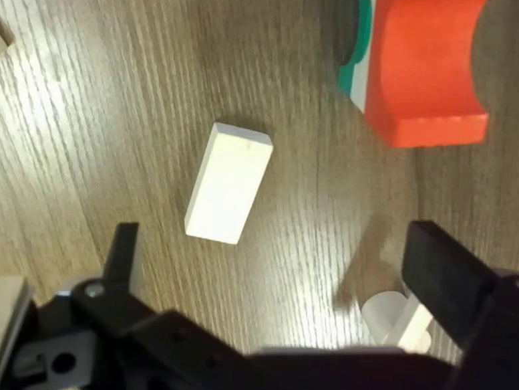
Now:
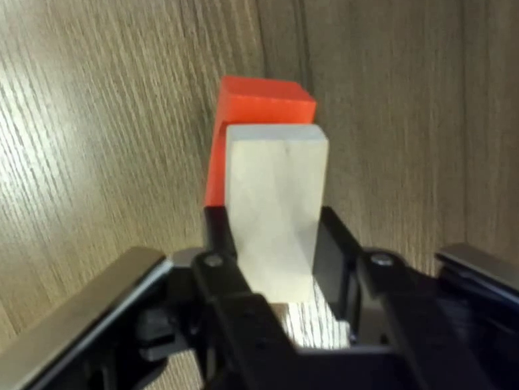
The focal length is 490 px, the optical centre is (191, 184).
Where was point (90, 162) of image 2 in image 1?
[193, 23]
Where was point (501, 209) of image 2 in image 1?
out of view
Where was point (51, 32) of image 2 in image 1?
out of view
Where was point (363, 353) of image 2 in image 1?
on the gripper
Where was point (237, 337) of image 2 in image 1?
on the gripper
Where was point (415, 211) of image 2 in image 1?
out of view
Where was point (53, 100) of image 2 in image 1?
out of view
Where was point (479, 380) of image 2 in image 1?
on the gripper
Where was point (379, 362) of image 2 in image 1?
on the gripper
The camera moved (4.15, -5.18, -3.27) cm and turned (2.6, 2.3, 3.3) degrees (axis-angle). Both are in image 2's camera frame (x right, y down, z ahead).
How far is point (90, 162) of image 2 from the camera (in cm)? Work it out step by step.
Same point in image 1: (193, 23)
Lens distortion: small
Corrected for the turn = (193, 23) rotated by (-2.6, -2.3, -3.3) degrees = (165, 48)
Shift in y = 48 - 162 = -114 px
Pixels from centre = 48 - 184 = -136 px
Depth = (focal length · move down - pixels from centre · move ahead) / shift = (490 · (-5.18) - (-136) · (-3.27)) / (-114) = (-2538.2 - 444.72) / (-114) = -2982.92 / (-114) = 26.2 cm
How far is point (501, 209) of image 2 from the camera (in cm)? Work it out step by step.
Same point in image 1: out of view, so can't triangulate
Depth ≈ 29.8 cm
